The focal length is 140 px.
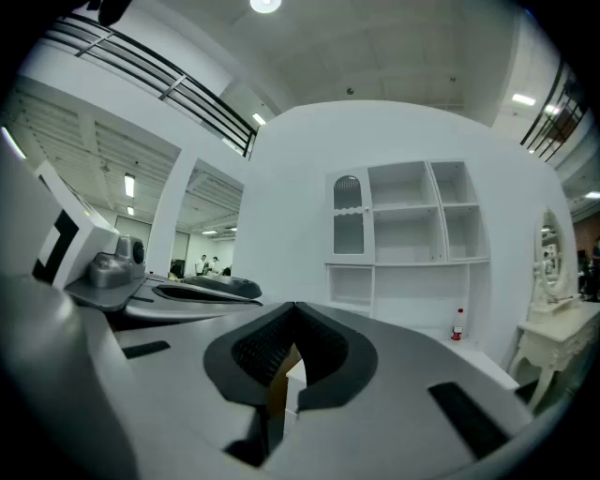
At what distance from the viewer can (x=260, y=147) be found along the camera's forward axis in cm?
205.4

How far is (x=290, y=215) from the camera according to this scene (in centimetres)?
139.8

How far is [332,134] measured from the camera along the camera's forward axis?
1365 mm

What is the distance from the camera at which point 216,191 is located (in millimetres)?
2404

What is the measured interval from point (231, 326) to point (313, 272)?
112.2cm

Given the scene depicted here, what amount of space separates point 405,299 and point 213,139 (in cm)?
260.9

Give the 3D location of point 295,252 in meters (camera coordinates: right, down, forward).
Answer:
(-0.016, 0.148, 1.273)

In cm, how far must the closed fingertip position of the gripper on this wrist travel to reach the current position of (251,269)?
154.4

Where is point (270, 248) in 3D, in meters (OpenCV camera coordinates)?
(-0.280, 0.130, 1.443)

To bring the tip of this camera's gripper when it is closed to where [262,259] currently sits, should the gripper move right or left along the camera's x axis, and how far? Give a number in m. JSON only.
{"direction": "left", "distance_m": 0.372}

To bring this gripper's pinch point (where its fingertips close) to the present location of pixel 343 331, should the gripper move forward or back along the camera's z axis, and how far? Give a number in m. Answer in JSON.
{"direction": "back", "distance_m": 0.043}

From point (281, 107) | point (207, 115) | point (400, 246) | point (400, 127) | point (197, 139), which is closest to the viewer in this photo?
point (400, 246)

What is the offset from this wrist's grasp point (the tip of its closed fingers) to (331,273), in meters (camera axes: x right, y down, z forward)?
(0.226, 0.187, 0.782)

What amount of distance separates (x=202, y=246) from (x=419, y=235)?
6959 mm

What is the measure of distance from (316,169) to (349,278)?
1.079 meters

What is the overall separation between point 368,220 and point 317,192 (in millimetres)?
644

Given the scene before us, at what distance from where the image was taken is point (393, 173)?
85.5 cm

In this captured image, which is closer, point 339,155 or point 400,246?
point 400,246

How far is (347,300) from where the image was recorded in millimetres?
944

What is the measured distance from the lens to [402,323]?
0.741 metres

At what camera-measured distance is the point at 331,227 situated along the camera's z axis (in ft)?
2.931

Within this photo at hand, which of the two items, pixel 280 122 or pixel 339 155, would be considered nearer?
pixel 339 155

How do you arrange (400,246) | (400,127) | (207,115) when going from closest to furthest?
1. (400,246)
2. (400,127)
3. (207,115)

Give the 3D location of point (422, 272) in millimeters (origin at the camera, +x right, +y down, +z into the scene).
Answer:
(837, 242, 757)

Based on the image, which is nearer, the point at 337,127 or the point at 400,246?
the point at 400,246

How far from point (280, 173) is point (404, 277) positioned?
1603 millimetres

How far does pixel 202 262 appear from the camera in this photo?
5.141 meters
